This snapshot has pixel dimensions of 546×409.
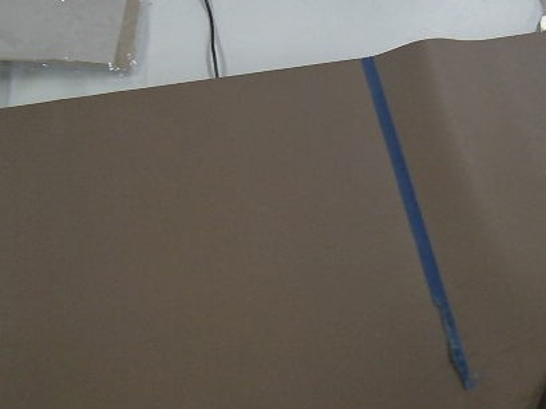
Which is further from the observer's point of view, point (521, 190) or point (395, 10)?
point (395, 10)

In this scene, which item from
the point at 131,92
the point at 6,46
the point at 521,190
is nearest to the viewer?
the point at 521,190

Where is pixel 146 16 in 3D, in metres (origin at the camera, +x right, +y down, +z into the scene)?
(-0.126, -0.189, 0.634)

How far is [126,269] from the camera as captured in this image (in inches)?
16.28

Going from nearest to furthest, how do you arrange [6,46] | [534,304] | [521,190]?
[534,304] < [521,190] < [6,46]

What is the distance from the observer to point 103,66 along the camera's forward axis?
0.60 metres

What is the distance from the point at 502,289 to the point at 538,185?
0.09m

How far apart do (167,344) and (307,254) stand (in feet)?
0.34

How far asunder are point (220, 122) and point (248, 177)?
5.0 centimetres

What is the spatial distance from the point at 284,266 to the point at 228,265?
3.7 cm

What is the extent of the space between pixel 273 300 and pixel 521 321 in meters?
0.16

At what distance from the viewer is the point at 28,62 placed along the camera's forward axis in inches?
23.75

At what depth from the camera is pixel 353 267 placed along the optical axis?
0.41m

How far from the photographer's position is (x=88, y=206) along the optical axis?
1.419 feet

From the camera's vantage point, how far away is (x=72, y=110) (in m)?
0.47

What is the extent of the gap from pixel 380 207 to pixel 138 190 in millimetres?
168

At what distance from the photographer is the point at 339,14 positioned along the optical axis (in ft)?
2.10

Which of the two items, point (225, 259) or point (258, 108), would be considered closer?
point (225, 259)

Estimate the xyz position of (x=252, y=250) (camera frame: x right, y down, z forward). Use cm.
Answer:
(-1.4, 3.1, 41.8)

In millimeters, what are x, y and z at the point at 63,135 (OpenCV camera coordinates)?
(-149, -49, 456)

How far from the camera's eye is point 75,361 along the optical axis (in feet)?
1.28

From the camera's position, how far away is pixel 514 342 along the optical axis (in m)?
0.39

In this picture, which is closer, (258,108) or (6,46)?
(258,108)
